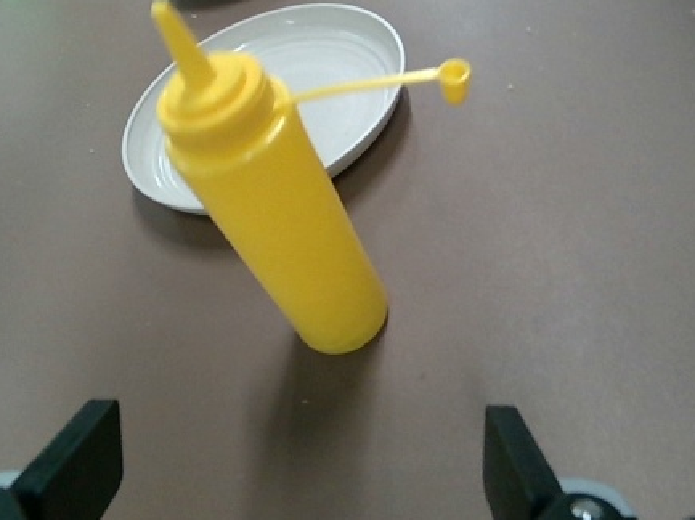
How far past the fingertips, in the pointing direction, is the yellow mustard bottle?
Approx. 3.9 centimeters.
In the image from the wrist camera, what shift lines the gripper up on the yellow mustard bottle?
Left: 2.3 centimeters, up: 7.0 centimeters.
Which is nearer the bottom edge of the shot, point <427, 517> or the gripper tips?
Point <427, 517>.
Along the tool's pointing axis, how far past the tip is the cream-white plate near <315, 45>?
Approx. 30.7 centimeters.
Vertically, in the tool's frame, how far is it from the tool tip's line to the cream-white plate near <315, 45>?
Up: 13.2 centimeters.
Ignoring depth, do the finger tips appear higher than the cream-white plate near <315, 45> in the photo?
No.
